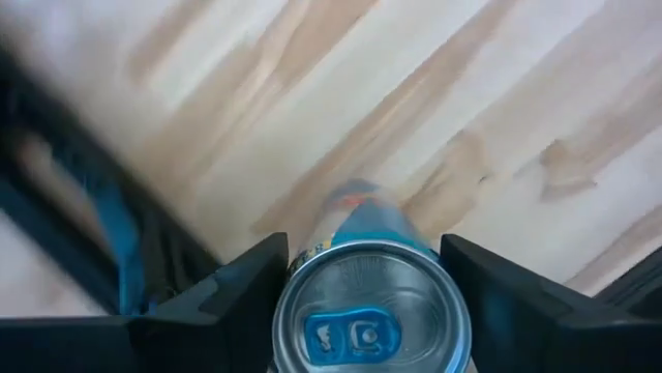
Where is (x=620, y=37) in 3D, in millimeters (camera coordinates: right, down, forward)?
(159, -85, 185)

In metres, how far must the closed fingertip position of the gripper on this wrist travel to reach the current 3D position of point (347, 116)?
0.114

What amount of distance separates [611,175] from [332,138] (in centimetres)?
16.7

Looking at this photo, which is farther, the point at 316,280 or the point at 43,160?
the point at 43,160

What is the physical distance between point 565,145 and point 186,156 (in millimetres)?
233

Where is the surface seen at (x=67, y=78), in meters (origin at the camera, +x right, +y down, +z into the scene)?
(-0.172, -0.072, 0.214)

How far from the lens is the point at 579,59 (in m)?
0.188

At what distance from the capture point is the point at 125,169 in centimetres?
21.7

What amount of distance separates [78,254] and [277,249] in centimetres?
18.9

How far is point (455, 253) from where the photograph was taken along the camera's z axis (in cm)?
9.2

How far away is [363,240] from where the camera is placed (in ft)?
0.269

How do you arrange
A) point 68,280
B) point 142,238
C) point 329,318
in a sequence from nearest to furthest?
1. point 329,318
2. point 142,238
3. point 68,280

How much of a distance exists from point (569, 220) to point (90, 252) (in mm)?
300

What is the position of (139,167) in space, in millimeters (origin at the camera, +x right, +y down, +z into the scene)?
(-129, -15, 220)

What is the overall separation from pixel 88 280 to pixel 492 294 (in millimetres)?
243

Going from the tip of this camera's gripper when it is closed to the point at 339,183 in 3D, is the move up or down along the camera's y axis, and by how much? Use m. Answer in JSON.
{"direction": "up", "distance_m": 0.023}

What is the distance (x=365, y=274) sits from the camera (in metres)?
0.082

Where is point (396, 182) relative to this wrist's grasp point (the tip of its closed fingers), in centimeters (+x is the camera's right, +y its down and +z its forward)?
(2.9, -2.3, 9.8)

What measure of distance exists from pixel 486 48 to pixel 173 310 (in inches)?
8.01

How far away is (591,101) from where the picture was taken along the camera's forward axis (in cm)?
19.1

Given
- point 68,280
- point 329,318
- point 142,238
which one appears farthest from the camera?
point 68,280

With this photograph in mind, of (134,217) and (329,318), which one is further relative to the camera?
(134,217)

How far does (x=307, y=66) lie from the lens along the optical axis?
20.1 centimetres

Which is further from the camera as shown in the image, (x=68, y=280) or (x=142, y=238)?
(x=68, y=280)

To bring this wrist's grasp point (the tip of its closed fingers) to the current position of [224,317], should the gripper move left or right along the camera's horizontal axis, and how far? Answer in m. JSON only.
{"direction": "left", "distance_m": 0.029}

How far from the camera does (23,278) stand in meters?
0.233

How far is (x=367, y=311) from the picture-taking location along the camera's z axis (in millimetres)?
80
